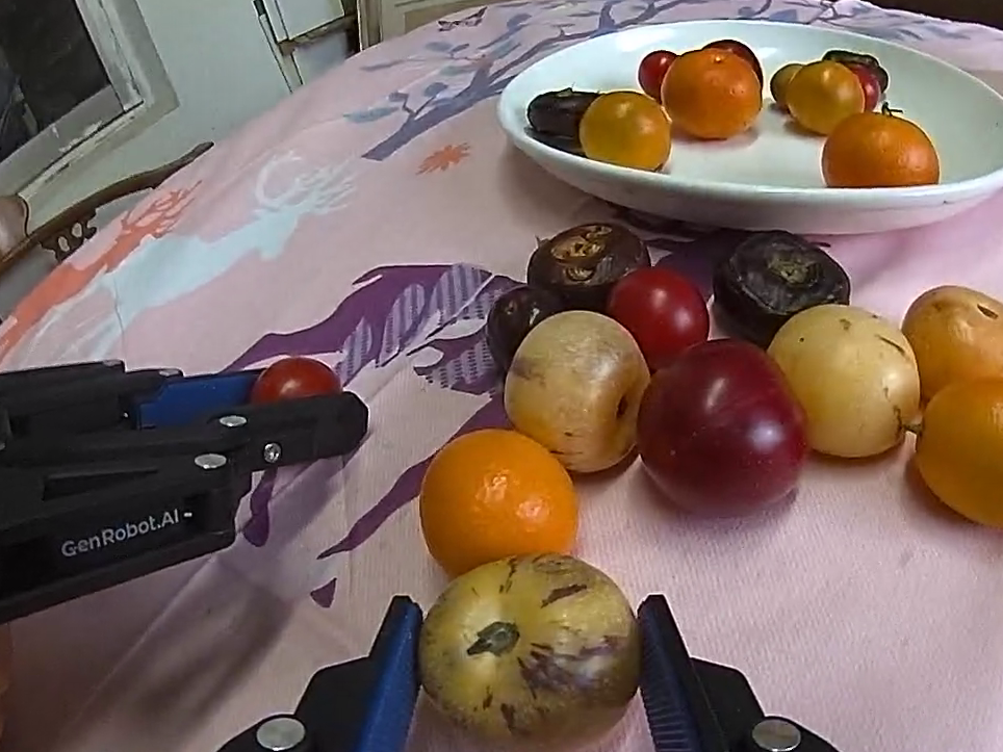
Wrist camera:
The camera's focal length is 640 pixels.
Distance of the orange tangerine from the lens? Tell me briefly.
That's 13.5 centimeters.
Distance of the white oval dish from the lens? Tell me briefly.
That's 21.8 centimeters.
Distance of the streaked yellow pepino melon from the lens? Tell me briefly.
That's 10.1 centimeters.
